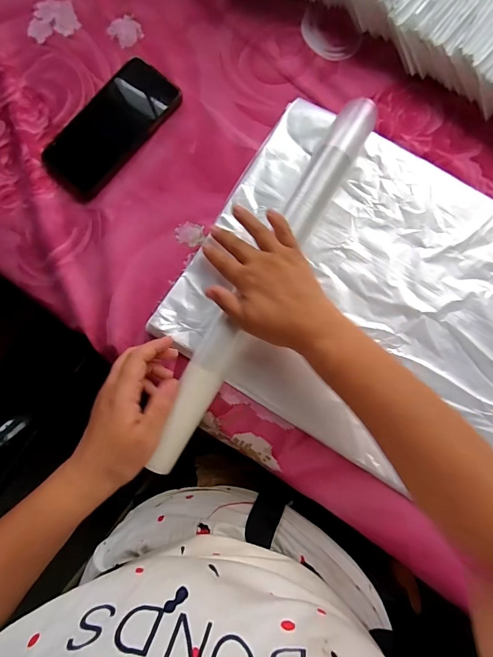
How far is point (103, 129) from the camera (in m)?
0.382
